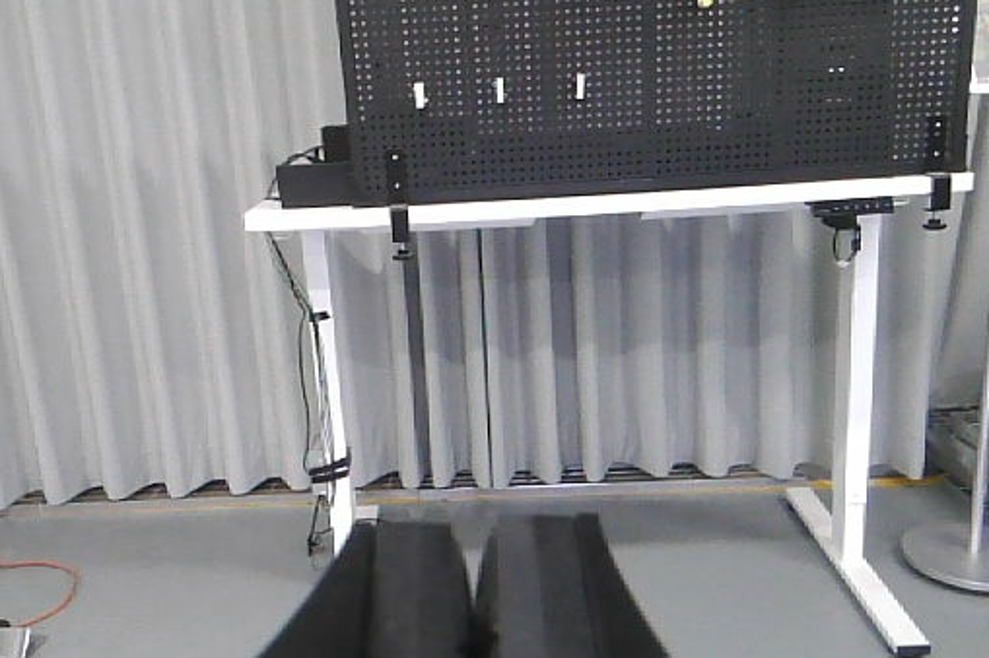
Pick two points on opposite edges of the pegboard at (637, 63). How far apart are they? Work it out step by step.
Actual size ≈ 97.3 cm
Edges: (342, 63), (970, 63)
Apparent size = 970 − 342 = 628 px
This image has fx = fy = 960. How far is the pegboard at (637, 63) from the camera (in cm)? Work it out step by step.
Distance from the camera = focal length × actual size ÷ apparent size = 960 × 97.3 ÷ 628 = 148.7 cm
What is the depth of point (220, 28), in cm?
215.6
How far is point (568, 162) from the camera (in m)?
1.539
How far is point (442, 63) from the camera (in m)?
1.496
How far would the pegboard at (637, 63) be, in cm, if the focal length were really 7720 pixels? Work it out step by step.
Distance from the camera = focal length × actual size ÷ apparent size = 7720 × 97.3 ÷ 628 = 1196.1 cm
